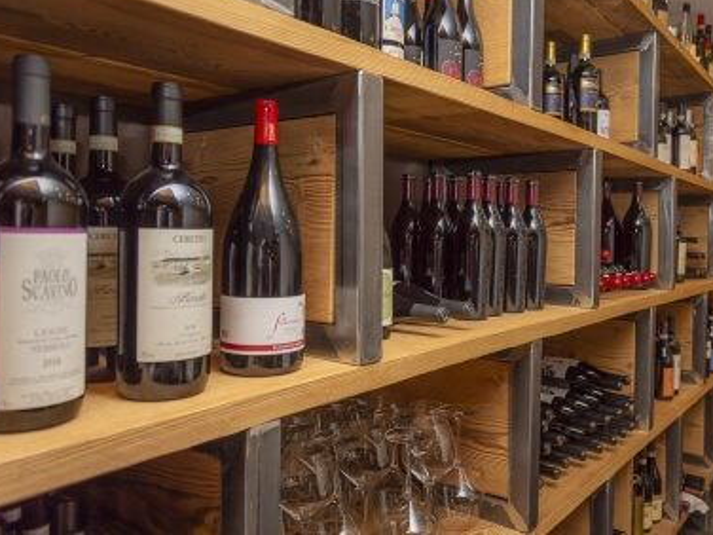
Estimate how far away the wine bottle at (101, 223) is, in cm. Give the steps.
Endpoints: (101, 94), (108, 380)
True size: about 32.1 cm
Apparent size = sqrt((108 - 101)^2 + (380 - 94)^2) = 286 px
Focal length: about 630 px
Distance from the camera = focal length * true size / apparent size = 630 * 32.1 / 286 = 70.7 cm
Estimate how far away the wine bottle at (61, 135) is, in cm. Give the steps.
Endpoints: (66, 103), (66, 170)
True size: about 7.5 cm
Apparent size = 170 - 103 = 67 px
Distance from the camera = focal length * true size / apparent size = 630 * 7.5 / 67 = 70.5 cm
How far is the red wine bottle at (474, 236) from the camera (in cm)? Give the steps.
Endpoints: (473, 171), (472, 319)
True size: about 32.6 cm
Apparent size = sqrt((473 - 472)^2 + (319 - 171)^2) = 148 px
Distance from the camera = focal length * true size / apparent size = 630 * 32.6 / 148 = 138.8 cm
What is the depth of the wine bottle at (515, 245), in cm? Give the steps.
Endpoints: (515, 177), (516, 312)
True size: about 30.8 cm
Apparent size = sqrt((516 - 515)^2 + (312 - 177)^2) = 135 px
Distance from the camera = focal length * true size / apparent size = 630 * 30.8 / 135 = 143.7 cm
